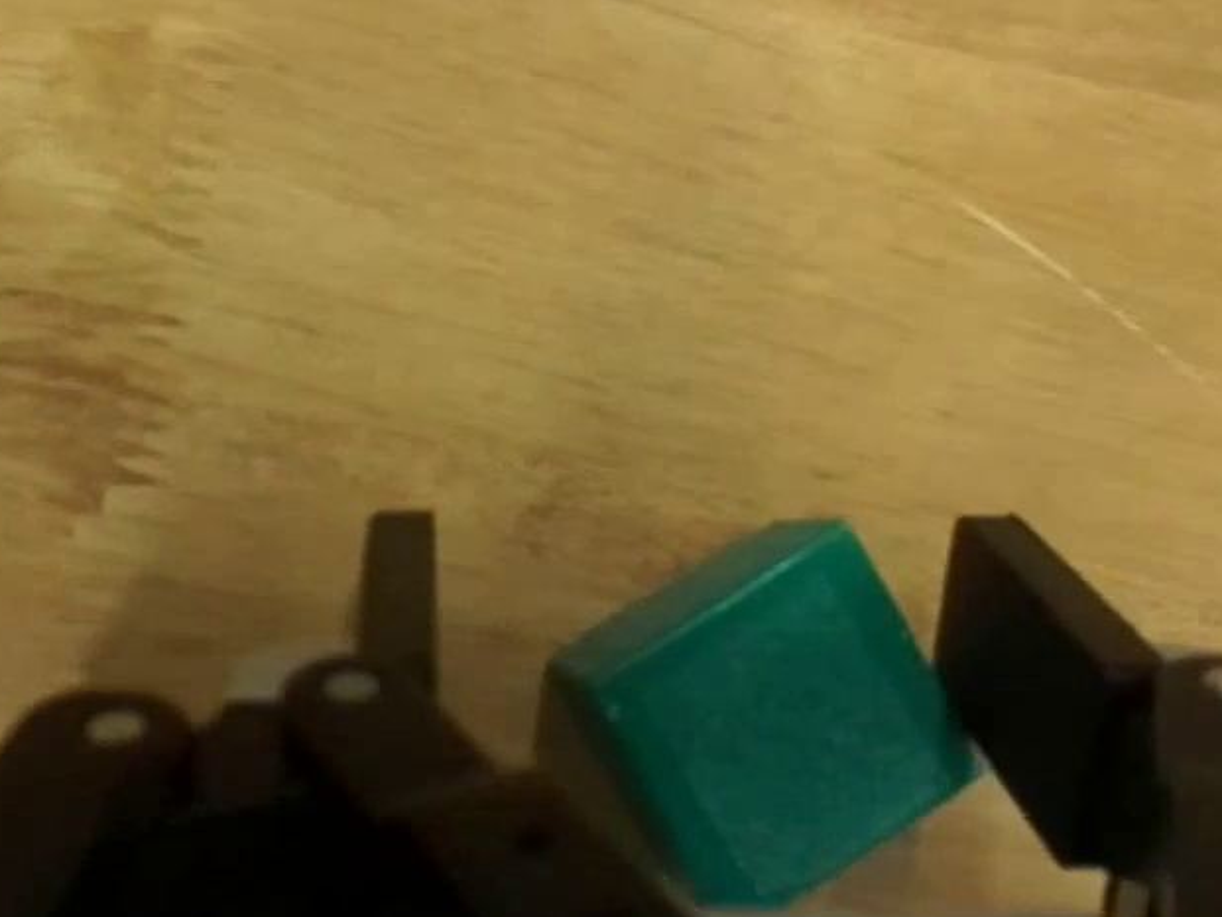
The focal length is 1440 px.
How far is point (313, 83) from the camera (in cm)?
18.6
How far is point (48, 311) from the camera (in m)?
0.182
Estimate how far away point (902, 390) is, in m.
0.191
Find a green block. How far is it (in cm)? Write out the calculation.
Pixel: (790, 733)
Endpoints: (625, 805), (912, 633)
Size in pixels = √((912 - 625)² + (805 - 633)²) = 335 px
Physical size ≈ 3.7 cm
Distance from the camera = focal length × physical size / size in pixels = 1440 × 3.7 / 335 = 15.9 cm
